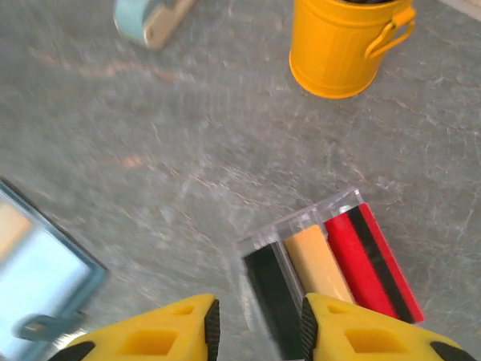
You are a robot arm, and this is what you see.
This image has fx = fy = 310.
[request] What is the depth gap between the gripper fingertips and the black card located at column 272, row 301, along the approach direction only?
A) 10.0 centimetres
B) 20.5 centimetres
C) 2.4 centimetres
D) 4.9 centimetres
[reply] A) 10.0 centimetres
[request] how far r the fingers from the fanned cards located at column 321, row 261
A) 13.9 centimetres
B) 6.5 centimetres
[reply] A) 13.9 centimetres
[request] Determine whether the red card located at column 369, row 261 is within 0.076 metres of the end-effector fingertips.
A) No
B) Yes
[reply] A) No
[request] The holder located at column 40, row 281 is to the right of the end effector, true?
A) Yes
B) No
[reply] B) No
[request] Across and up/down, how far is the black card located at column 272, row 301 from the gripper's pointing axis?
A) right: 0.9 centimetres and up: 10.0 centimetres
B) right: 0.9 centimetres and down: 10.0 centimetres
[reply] B) right: 0.9 centimetres and down: 10.0 centimetres
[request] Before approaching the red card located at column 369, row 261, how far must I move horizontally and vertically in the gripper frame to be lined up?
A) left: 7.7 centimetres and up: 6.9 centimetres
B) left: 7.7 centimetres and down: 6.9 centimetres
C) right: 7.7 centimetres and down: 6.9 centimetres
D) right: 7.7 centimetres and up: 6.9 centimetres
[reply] C) right: 7.7 centimetres and down: 6.9 centimetres
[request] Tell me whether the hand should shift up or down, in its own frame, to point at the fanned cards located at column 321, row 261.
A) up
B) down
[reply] B) down
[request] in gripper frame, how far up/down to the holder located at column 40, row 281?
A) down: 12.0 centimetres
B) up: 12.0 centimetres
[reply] A) down: 12.0 centimetres
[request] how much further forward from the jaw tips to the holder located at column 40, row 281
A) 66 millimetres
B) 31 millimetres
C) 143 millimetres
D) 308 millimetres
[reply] C) 143 millimetres
